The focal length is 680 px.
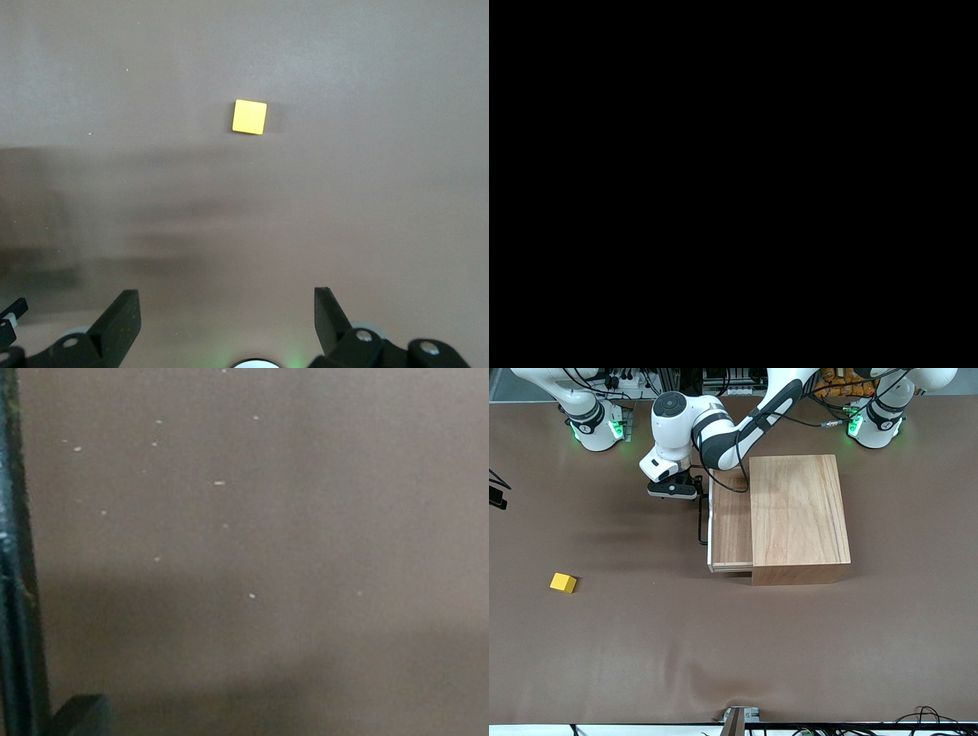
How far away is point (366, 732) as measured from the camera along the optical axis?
0.329 metres

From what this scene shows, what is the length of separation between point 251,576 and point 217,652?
3.8 centimetres

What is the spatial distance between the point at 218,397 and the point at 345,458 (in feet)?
0.208

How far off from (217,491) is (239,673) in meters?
0.085

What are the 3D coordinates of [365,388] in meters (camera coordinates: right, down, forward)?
(0.055, -0.074, 0.302)

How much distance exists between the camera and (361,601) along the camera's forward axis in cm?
31.8

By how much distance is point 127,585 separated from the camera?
0.322 meters

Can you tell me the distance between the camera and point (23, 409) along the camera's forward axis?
31.1 cm

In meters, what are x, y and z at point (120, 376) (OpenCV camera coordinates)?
(-0.054, -0.078, 0.306)

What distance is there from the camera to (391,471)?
0.307 metres

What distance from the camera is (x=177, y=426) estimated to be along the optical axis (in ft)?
1.013

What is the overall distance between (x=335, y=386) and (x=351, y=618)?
10.8cm

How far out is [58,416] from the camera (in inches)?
12.22

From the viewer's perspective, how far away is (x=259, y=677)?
326 mm

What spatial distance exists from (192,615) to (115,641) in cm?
3.6

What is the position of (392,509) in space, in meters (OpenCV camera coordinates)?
(0.069, -0.020, 0.310)

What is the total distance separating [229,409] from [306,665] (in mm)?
123

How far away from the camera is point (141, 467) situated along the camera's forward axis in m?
0.312
